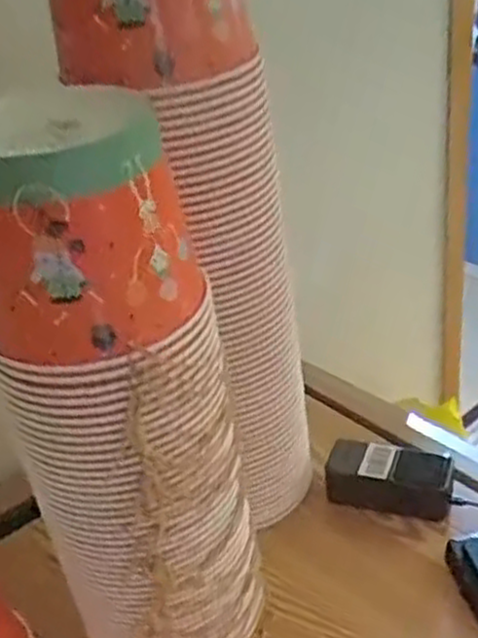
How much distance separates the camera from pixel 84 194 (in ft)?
1.502

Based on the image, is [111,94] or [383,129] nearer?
[111,94]

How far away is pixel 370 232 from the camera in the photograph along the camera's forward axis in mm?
1873

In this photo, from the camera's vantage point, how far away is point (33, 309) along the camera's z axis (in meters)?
0.487

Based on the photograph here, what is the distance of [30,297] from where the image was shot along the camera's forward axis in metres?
0.483

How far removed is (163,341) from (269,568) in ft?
1.174

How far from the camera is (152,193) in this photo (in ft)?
1.595

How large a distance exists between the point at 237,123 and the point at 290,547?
42.3 cm

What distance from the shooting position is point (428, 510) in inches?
30.54

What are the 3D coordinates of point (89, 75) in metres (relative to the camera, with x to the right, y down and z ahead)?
(-0.111, -0.182, 0.607)

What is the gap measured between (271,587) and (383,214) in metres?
1.236

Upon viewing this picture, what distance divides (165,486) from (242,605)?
7.28 inches

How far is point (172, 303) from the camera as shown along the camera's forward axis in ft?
1.689

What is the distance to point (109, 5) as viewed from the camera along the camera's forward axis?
1.845ft

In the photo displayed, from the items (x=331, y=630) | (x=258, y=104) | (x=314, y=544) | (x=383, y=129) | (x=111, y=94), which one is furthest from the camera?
(x=383, y=129)

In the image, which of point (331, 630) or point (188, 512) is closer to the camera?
point (188, 512)

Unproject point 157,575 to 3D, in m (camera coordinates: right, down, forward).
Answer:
(-0.061, 0.194, 0.589)

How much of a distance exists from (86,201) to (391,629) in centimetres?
47.3

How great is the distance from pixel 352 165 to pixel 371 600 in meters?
1.131

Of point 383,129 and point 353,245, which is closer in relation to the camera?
point 383,129

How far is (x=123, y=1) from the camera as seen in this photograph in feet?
1.828

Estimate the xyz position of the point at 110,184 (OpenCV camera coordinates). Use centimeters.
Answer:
(-7.3, -7.7, 46.2)

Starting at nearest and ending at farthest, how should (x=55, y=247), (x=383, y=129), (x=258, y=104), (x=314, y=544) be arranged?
(x=55, y=247), (x=258, y=104), (x=314, y=544), (x=383, y=129)
